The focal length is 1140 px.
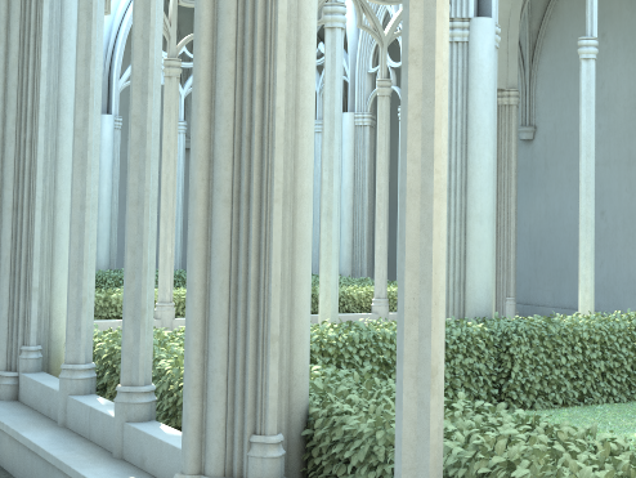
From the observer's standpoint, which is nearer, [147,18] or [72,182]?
[147,18]

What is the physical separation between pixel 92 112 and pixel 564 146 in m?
16.0

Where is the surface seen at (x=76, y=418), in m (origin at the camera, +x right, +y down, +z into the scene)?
(-1.67, 1.24, 8.23)

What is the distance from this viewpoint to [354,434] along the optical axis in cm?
556

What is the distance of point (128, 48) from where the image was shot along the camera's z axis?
92.6 feet

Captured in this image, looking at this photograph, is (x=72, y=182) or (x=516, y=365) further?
(x=516, y=365)

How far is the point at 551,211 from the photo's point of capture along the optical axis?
23.3m

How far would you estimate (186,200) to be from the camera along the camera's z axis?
29015mm

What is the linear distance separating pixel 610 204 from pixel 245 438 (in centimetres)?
1720

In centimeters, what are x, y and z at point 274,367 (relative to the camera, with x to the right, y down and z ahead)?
(-21, 62, 565)

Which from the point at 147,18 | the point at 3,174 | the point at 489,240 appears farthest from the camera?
the point at 489,240

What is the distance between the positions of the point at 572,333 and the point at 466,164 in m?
2.05

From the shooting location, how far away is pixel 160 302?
15.4 meters

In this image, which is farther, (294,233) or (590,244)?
(590,244)

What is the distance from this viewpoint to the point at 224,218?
572 cm

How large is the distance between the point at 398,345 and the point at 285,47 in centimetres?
187

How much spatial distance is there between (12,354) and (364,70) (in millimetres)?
13168

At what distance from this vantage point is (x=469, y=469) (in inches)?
186

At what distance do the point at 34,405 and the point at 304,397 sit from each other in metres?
3.97

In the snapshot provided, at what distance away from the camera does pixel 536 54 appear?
23713 mm

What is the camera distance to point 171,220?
1542 centimetres

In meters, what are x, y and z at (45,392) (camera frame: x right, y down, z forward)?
(-2.06, 1.15, 8.98)

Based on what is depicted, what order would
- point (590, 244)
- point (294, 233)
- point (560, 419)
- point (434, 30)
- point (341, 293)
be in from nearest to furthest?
point (434, 30)
point (294, 233)
point (560, 419)
point (590, 244)
point (341, 293)
